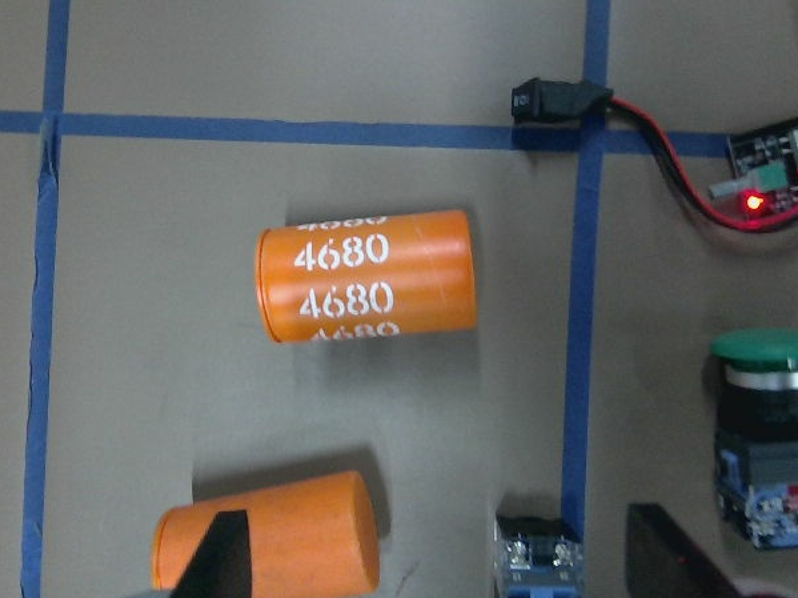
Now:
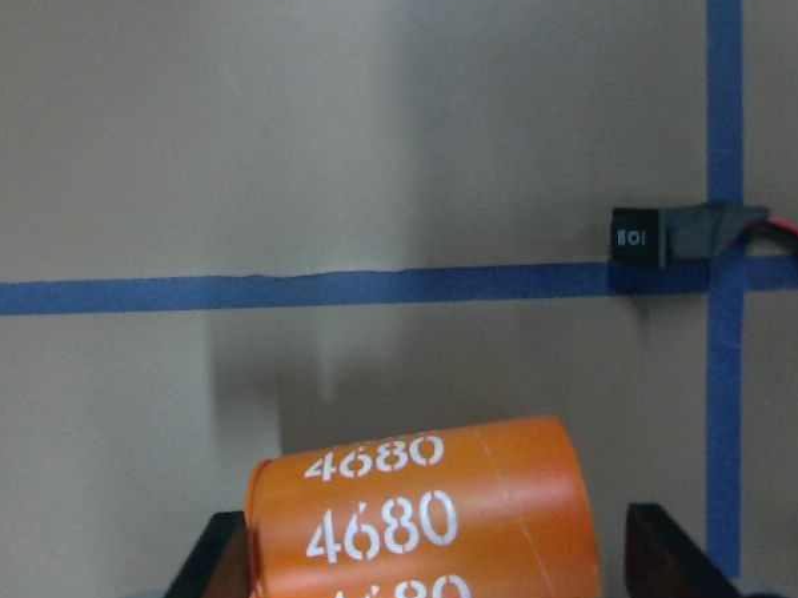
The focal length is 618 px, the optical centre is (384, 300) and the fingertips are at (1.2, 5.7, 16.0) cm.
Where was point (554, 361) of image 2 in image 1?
[473, 193]
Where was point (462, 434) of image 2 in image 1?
[400, 213]
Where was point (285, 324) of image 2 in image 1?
[294, 155]
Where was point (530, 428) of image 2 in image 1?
[445, 215]
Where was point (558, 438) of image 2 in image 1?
[461, 220]
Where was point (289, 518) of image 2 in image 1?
[284, 254]
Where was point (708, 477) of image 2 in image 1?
[571, 280]
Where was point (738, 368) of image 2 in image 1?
[597, 204]
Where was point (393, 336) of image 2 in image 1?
[366, 168]
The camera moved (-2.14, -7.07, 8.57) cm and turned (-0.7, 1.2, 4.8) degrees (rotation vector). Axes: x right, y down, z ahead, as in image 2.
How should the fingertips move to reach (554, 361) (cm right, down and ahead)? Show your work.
In image 1: (473, 193)
Lens distortion: small
Without the rotation = (473, 193) rotated by (0.7, -1.2, -4.8) degrees = (450, 179)
Parallax in y = 179 − 361 = -182 px
Pixels from centre = 179 − 300 = -121 px
Depth = (focal length × move down − pixels from centre × move ahead) / parallax = (618 × (-7.07) − (-121) × 8.57) / (-182) = (-4369.26 − (-1036.97)) / (-182) = -3332.29 / (-182) = 18.3 cm
Right of the camera = (x − centre x) × depth / focal length = (554 − 384) × 18.3 / 618 = 5.0 cm
Down from the camera = (y − centre y) × depth / focal length = (361 − 300) × 18.3 / 618 = 1.8 cm
Offset = (right, down, depth) − fingertips = (5.0, 1.8, 18.3) − (1.2, 5.7, 16.0) = (3.8, -3.9, 2.3) cm
Between the fingers? no
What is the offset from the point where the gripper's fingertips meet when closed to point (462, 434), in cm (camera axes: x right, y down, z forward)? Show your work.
In image 1: (400, 213)
Lens distortion: small
Without the rotation = (400, 213) rotated by (0.7, -1.2, -4.8) degrees = (379, 205)
Parallax in y = 205 − 434 = -229 px
Pixels from centre = 205 − 300 = -95 px
Depth = (focal length × move down − pixels from centre × move ahead) / parallax = (618 × (-7.07) − (-95) × 8.57) / (-229) = (-4369.26 − (-814.15)) / (-229) = -3555.11 / (-229) = 15.5 cm
Right of the camera = (x − centre x) × depth / focal length = (462 − 384) × 15.5 / 618 = 2.0 cm
Down from the camera = (y − centre y) × depth / focal length = (434 − 300) × 15.5 / 618 = 3.4 cm
Offset = (right, down, depth) − fingertips = (2.0, 3.4, 15.5) − (1.2, 5.7, 16.0) = (0.8, -2.3, -0.5) cm
Between the fingers? no
